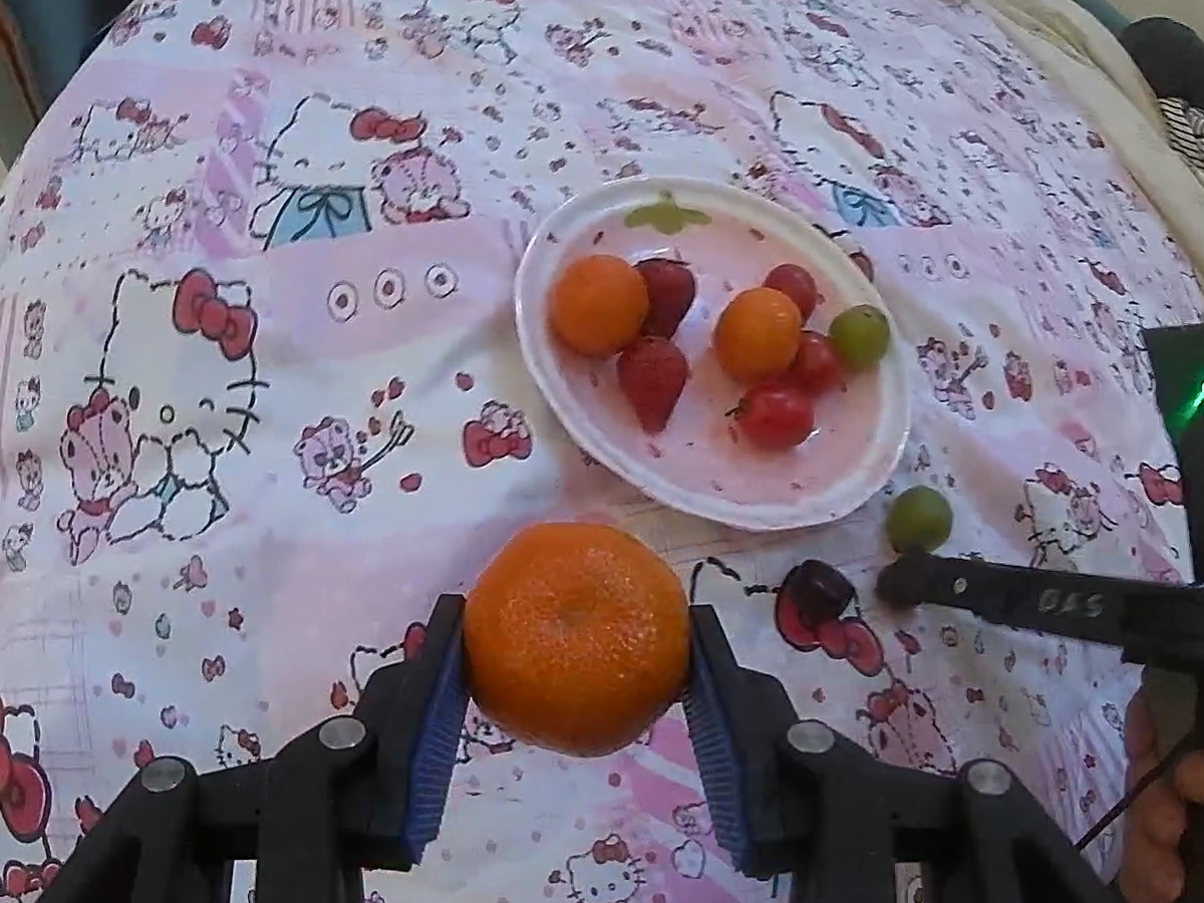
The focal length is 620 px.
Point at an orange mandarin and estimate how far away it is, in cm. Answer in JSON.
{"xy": [575, 636], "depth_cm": 9.6}
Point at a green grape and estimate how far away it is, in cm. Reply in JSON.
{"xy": [918, 518], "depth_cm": 25.0}
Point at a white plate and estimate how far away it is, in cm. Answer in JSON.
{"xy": [871, 471], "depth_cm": 25.7}
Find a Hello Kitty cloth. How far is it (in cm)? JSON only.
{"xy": [219, 340], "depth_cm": 22.9}
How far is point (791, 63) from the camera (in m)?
0.41
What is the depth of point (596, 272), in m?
0.25
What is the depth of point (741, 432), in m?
0.28
